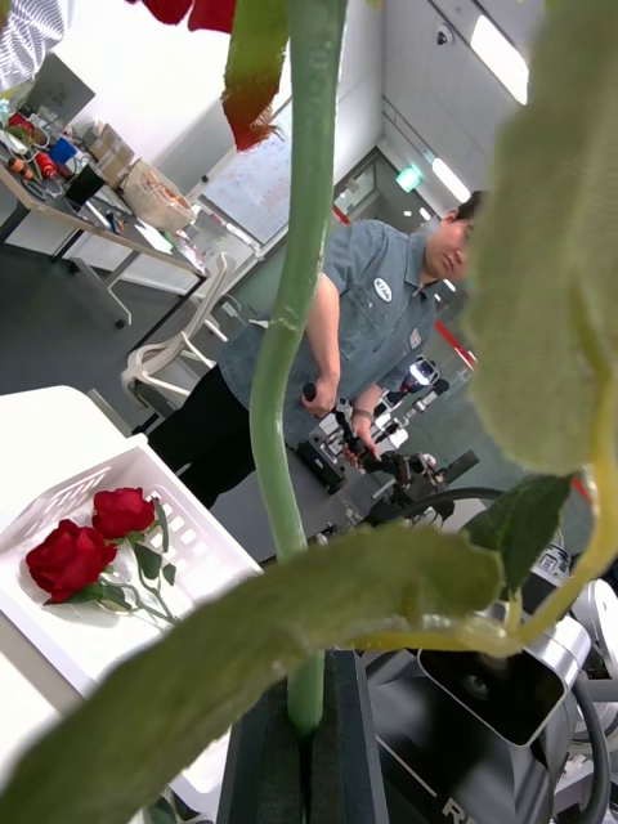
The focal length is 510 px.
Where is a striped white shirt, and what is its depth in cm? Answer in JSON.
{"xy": [28, 32], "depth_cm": 59.6}
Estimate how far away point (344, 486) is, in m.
4.813
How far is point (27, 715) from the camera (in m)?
0.455
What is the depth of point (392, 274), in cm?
133.4
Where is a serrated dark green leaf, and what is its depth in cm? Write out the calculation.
Pixel: (148, 561)
Edges: (144, 545), (155, 578)
Span in pixels = sqrt((155 - 144)^2 + (578 - 545)^2) = 35 px
Actual span: about 4.5 cm
Distance = focal length * actual span / span in pixels = 510 * 4.5 / 35 = 65.6 cm
